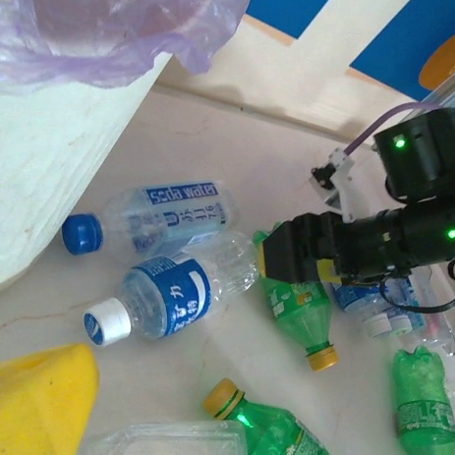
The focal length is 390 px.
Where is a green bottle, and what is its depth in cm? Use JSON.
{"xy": [426, 426], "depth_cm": 41.3}
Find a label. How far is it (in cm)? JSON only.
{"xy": [181, 280], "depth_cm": 30.6}
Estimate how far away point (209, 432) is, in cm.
27.3
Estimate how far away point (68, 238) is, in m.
0.300
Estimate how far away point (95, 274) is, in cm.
32.9
